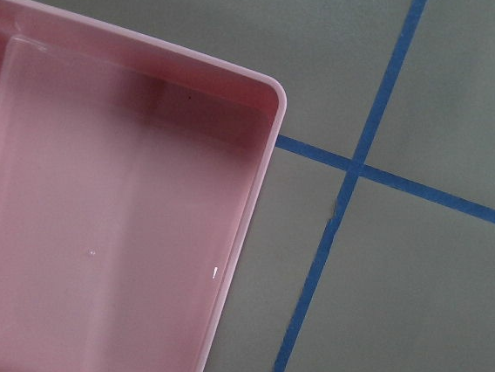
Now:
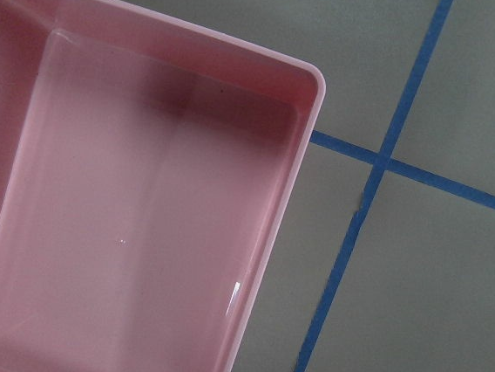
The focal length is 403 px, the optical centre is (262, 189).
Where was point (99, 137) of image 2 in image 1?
[65, 146]
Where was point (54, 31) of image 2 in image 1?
[14, 37]
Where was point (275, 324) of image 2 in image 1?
[250, 333]
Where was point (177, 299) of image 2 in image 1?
[150, 310]
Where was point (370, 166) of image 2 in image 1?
[344, 172]
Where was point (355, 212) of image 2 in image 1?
[328, 219]
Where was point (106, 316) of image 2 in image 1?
[79, 327]
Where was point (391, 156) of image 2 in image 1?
[364, 163]
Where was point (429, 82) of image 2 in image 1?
[402, 86]
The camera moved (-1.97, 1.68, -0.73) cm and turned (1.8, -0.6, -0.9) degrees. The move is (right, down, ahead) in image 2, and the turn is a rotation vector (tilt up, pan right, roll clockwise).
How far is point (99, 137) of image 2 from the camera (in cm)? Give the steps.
Match in image 1: (65, 146)
Lens distortion: small
Without the rotation = (65, 146) rotated by (-1.8, 0.6, 0.9) degrees = (71, 156)
Shift in x = 71 - 99 = -28 px
Pixels from centre = 71 - 262 = -191 px
Depth = (focal length * move right - pixels from centre * move ahead) / shift = (403 * (-1.97) - (-191) * (-0.73)) / (-28) = (-793.91 - 139.43) / (-28) = -933.34 / (-28) = 33.3 cm
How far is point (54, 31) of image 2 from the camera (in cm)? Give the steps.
Match in image 1: (14, 37)
Lens distortion: small
Without the rotation = (14, 37) rotated by (-1.8, 0.6, 0.9) degrees = (25, 48)
Shift in x = 25 - 54 = -29 px
Pixels from centre = 25 - 262 = -237 px
Depth = (focal length * move right - pixels from centre * move ahead) / shift = (403 * (-1.97) - (-237) * (-0.73)) / (-29) = (-793.91 - 173.01) / (-29) = -966.92 / (-29) = 33.3 cm
